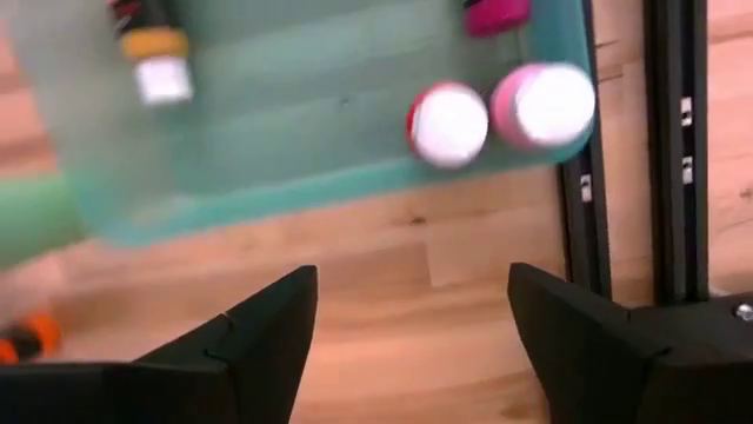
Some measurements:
I want to add a text label beside the white cap near (162, 77) on its side facing the gripper. Should it go to the left or right of the white cap near (162, 77)? Return JSON.
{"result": "right"}

Would moving the gripper left in the camera's view bring it closer to the white cap near (162, 77)? Return JSON.
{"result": "yes"}

